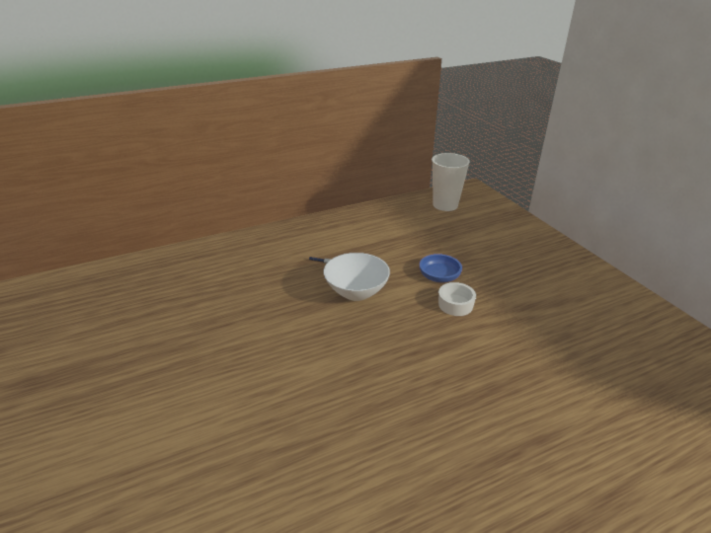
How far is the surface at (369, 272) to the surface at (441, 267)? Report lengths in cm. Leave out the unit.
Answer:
13.7
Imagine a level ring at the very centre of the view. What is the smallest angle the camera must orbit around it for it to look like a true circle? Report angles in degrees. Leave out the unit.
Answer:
55
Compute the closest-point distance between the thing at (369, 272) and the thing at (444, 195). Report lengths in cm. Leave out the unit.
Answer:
28.7
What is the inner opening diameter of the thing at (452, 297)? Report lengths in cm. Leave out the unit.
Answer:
4.9
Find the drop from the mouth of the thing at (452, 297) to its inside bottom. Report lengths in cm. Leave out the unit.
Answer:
2.1
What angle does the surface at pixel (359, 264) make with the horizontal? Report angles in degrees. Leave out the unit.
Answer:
58
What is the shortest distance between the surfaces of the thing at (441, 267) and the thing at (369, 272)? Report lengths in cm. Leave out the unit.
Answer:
7.3
